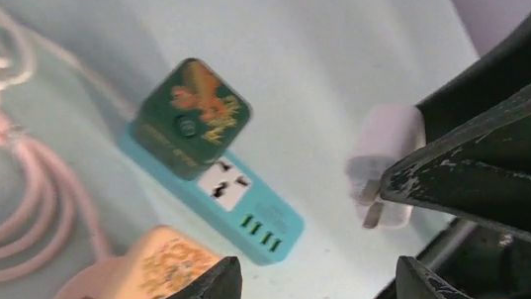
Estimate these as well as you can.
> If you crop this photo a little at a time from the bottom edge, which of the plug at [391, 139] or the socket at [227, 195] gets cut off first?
the socket
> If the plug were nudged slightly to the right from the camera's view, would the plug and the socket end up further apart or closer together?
further apart
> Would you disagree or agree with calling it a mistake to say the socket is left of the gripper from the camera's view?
disagree
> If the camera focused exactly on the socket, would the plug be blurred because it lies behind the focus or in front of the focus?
in front of the focus
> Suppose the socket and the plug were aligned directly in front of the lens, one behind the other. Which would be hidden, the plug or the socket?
the socket
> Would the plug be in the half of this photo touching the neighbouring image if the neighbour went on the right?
yes
